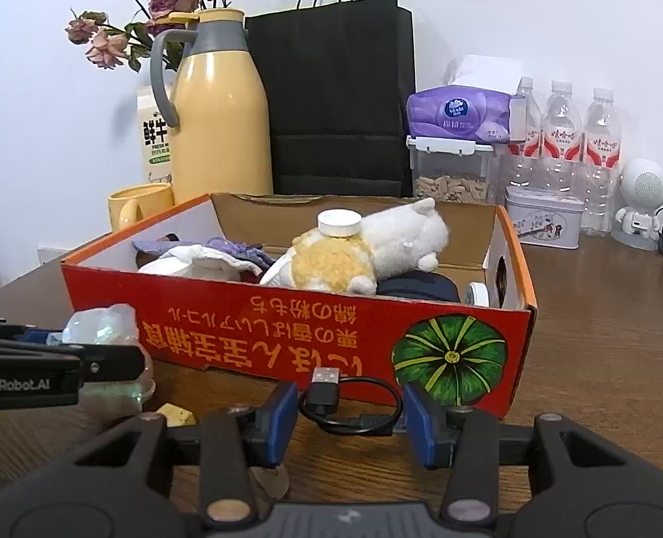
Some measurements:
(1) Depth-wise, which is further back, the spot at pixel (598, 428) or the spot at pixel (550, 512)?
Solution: spot at pixel (598, 428)
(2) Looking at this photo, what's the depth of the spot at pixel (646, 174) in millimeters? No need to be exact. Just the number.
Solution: 448
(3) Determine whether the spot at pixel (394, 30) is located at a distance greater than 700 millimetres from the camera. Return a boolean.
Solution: false
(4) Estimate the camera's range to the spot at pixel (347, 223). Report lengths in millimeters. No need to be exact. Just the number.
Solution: 275
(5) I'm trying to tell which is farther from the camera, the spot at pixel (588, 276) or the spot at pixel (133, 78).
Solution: spot at pixel (133, 78)
